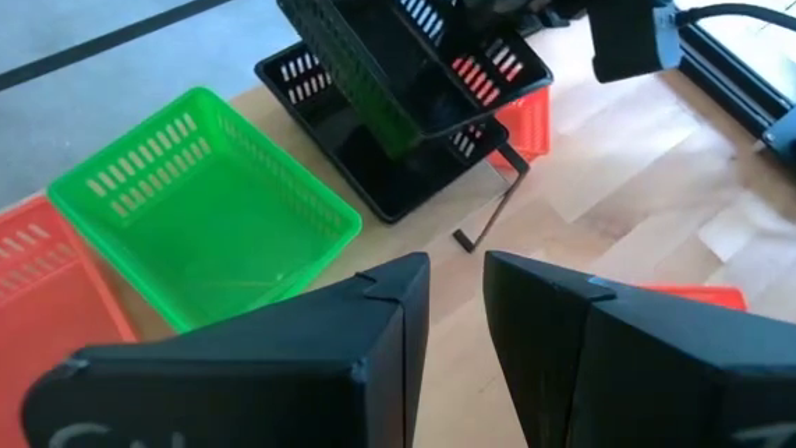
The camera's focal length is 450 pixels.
Would the orange basket at (20,293) sit on the right once the photo is rotated through 180 degrees?
yes
If you faced the camera, which of your ears, left or right, would be farther from the bright green basket at (201,211)?
left
